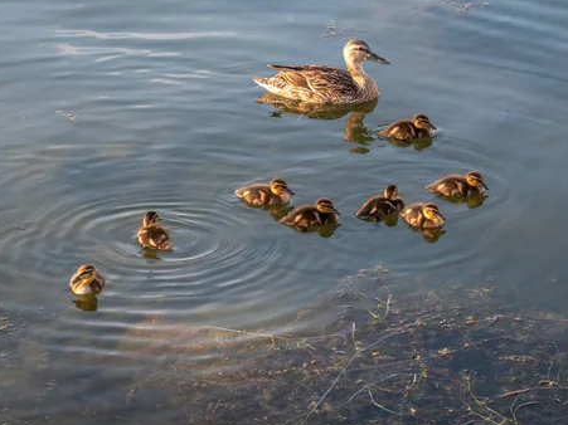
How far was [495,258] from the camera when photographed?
26.2 feet

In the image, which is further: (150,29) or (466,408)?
(150,29)

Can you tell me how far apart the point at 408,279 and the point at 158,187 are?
2.38 metres

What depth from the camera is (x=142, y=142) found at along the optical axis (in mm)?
9699

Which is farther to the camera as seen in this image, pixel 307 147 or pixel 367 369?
pixel 307 147

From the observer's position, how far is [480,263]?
7913 mm

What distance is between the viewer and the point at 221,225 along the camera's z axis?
8454 millimetres

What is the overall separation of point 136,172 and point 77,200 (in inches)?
25.6

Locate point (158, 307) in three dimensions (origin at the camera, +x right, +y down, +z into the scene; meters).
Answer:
(-0.83, 0.62, 7.34)

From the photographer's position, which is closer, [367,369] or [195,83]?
[367,369]

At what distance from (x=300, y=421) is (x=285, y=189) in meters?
2.72

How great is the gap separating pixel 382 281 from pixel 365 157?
87.9 inches

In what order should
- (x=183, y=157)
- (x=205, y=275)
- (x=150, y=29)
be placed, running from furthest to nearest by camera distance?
(x=150, y=29)
(x=183, y=157)
(x=205, y=275)

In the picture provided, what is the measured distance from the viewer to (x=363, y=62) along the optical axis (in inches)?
461

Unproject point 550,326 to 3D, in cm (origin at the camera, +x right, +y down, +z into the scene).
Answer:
(172, 74, 716)

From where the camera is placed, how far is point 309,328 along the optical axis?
7.11 metres

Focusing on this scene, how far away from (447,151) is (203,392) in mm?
3994

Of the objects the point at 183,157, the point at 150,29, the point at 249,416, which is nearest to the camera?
the point at 249,416

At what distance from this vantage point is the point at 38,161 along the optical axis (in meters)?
9.36

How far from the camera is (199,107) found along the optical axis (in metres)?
10.4

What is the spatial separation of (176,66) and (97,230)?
10.6 feet

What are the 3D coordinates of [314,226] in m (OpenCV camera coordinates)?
(0.23, 0.11, 8.41)

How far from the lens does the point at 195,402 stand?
6447 millimetres
